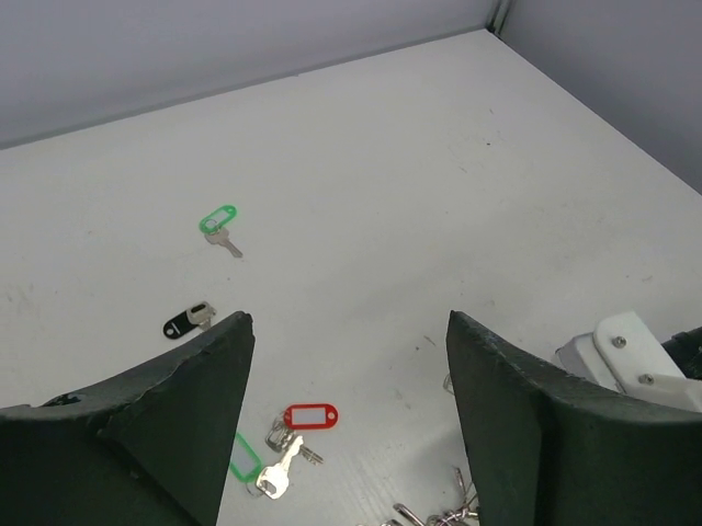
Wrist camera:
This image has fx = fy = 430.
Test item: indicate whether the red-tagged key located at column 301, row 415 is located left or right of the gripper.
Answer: For the red-tagged key located at column 301, row 415, it's left.
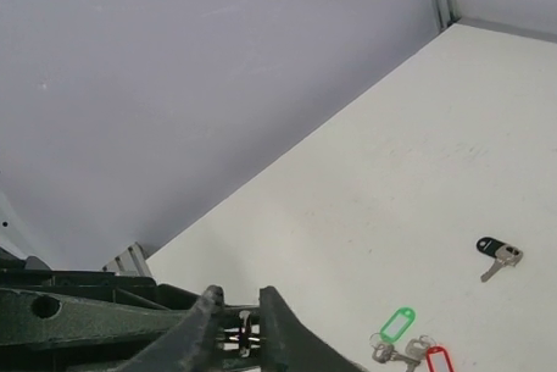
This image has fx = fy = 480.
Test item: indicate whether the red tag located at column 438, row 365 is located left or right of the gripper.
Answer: For the red tag located at column 438, row 365, it's right.
